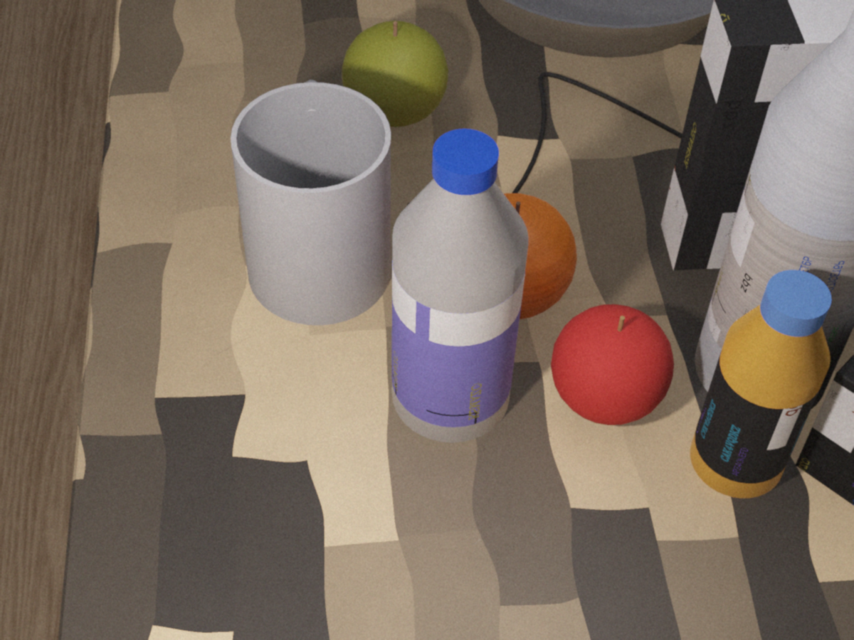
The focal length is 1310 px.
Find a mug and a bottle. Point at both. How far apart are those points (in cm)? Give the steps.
Mug: at (319, 230), depth: about 70.6 cm
Bottle: at (763, 387), depth: about 62.8 cm
Difference across the image: about 23.3 cm
Depth difference = 70.6 - 62.8 = 7.8 cm
Straight-line distance = sqrt(difference across the image^2 + depth difference^2) = sqrt(23.3^2 + 7.8^2) = 24.6 cm
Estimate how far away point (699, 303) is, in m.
0.787
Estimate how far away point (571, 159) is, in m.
0.862
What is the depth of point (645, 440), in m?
0.724
